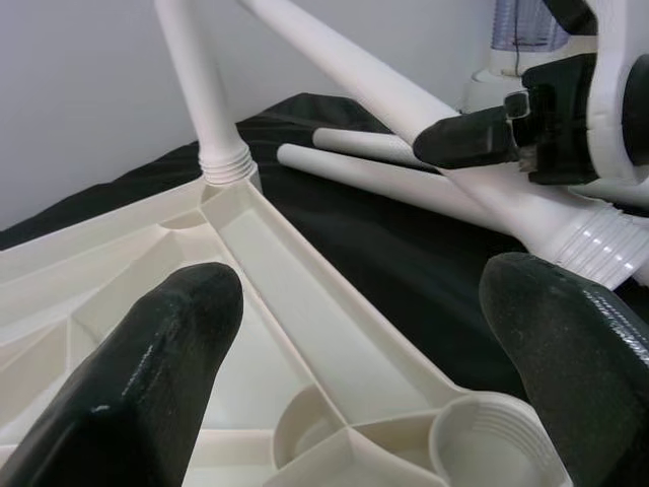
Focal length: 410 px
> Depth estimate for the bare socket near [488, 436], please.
18.3 cm
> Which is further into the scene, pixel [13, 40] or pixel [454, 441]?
pixel [13, 40]
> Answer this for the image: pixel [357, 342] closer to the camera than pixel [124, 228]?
yep
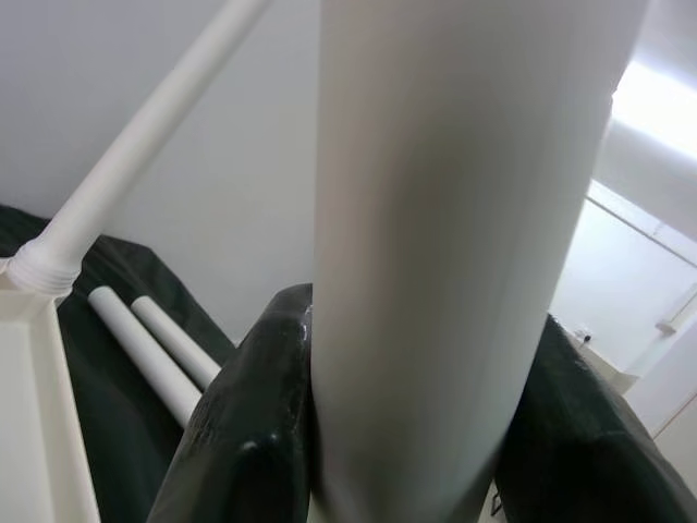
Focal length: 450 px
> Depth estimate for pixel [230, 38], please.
40.0 cm
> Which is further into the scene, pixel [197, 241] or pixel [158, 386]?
pixel [197, 241]
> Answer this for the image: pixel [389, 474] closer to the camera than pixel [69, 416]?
yep
